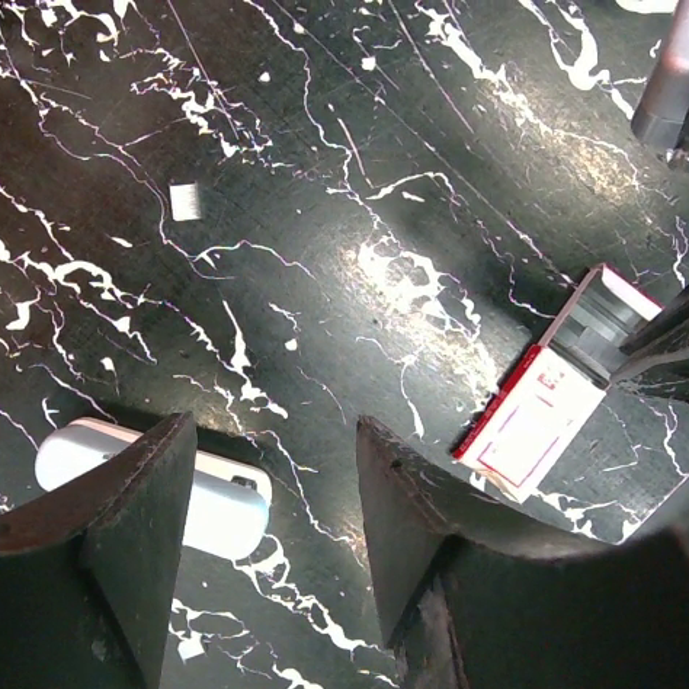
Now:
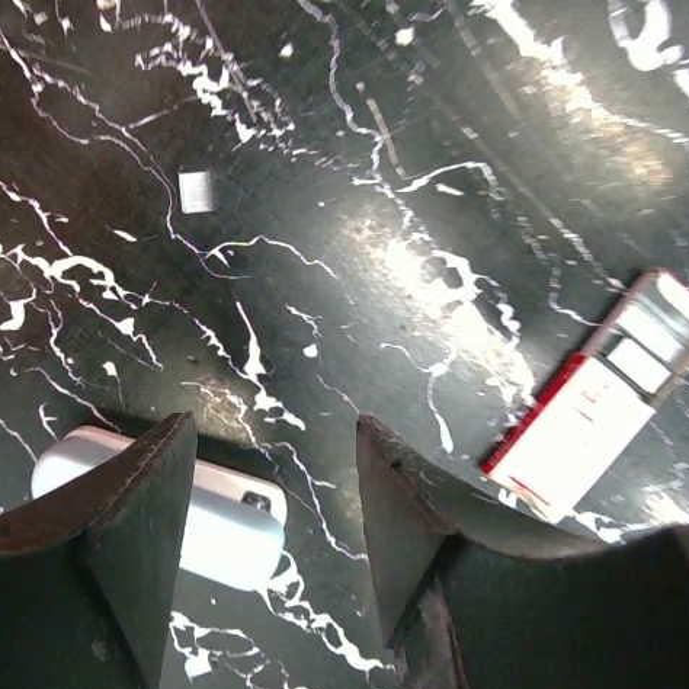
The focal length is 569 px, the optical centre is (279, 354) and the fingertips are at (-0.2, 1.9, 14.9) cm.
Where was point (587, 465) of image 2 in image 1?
[549, 448]
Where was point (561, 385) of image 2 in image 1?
[522, 373]
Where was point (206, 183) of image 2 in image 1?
[195, 194]
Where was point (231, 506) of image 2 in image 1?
[221, 484]
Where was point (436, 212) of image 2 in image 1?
[402, 217]
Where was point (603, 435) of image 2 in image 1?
[563, 419]
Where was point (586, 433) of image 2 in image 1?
[547, 417]
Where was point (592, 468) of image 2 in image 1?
[553, 450]
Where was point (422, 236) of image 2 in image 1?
[390, 238]
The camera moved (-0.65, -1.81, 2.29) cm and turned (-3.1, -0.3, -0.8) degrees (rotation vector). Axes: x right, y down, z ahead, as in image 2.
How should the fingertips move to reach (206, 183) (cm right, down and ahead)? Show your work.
Match in image 1: (195, 194)
Lens distortion: small
Without the rotation = (195, 194) rotated by (3.1, 0.3, 0.8) degrees = (199, 159)
Shift in y = 159 - 183 = -24 px
Pixels from centre = 159 - 354 = -195 px
Depth = (focal length * move down - pixels from centre * move ahead) / shift = (569 * (-1.81) - (-195) * 2.29) / (-24) = (-1029.89 - (-446.55)) / (-24) = -583.34 / (-24) = 24.3 cm
Right of the camera = (x - centre x) * depth / focal length = (206 - 279) * 24.3 / 569 = -3.1 cm
Down from the camera = (y - centre y) * depth / focal length = (183 - 354) * 24.3 / 569 = -7.3 cm
Offset = (right, down, depth) - fingertips = (-3.1, -7.3, 24.3) - (-0.2, 1.9, 14.9) = (-2.9, -9.2, 9.4) cm
If I closed now, would that point be between the fingertips? no
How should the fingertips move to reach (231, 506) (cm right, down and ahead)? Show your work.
Match in image 1: (221, 484)
Lens distortion: small
Without the rotation = (221, 484) rotated by (3.1, 0.3, 0.8) degrees = (223, 451)
Shift in y = 451 - 506 = -55 px
Pixels from centre = 451 - 354 = 97 px
Depth = (focal length * move down - pixels from centre * move ahead) / shift = (569 * (-1.81) - 97 * 2.29) / (-55) = (-1029.89 - 222.13) / (-55) = -1252.02 / (-55) = 22.8 cm
Right of the camera = (x - centre x) * depth / focal length = (231 - 279) * 22.8 / 569 = -1.9 cm
Down from the camera = (y - centre y) * depth / focal length = (506 - 354) * 22.8 / 569 = 6.1 cm
Offset = (right, down, depth) - fingertips = (-1.9, 6.1, 22.8) - (-0.2, 1.9, 14.9) = (-1.7, 4.2, 7.9) cm
If I closed now, would that point be between the fingertips? no
